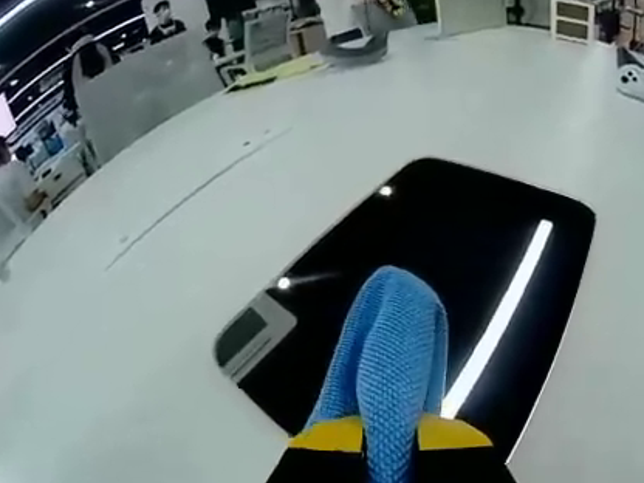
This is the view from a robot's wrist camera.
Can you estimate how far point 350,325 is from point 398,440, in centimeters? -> About 6.6 cm apart.
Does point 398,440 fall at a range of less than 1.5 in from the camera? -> Nope
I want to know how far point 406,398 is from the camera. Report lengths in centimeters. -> That's 8.7 cm.
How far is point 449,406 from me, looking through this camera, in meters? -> It's 0.117 m away.
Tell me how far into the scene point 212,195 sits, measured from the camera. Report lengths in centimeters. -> Roughly 33.5 cm.
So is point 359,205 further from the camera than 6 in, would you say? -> Yep
